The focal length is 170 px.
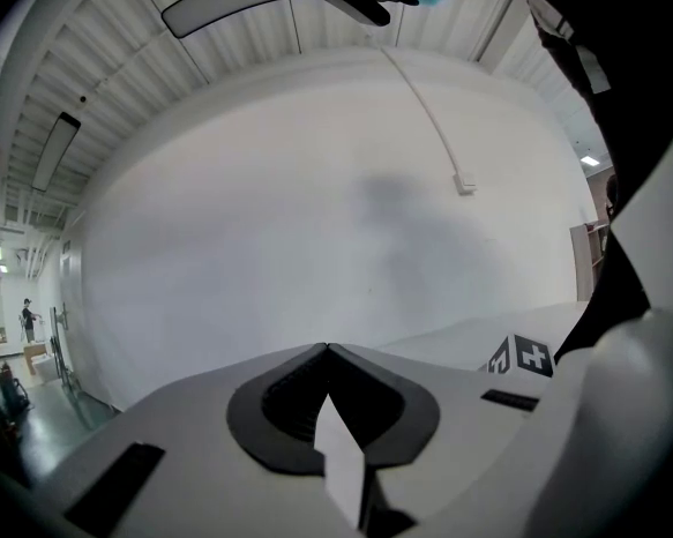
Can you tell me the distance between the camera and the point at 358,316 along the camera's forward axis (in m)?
0.641

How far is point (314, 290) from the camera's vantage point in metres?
0.647

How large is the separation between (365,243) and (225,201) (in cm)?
63.7

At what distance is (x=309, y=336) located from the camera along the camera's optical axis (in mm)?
644

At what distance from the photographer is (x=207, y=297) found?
0.655m

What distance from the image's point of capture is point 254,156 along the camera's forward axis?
661 millimetres

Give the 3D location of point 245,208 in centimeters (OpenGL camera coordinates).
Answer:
(-38.7, 25.6, -65.8)

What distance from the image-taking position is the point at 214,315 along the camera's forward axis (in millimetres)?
653

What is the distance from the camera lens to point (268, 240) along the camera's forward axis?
0.654 metres

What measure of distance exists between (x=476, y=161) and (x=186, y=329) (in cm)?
163.9

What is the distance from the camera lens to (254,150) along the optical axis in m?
0.661

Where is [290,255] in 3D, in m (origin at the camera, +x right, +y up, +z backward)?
(-0.177, 0.050, -0.651)

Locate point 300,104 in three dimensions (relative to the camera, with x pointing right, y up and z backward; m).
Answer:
(-0.174, 0.837, -0.662)

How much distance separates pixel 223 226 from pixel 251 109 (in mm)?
689

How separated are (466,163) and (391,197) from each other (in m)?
0.462

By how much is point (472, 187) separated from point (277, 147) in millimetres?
883

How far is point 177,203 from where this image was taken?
2.178ft

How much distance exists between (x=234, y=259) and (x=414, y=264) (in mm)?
723
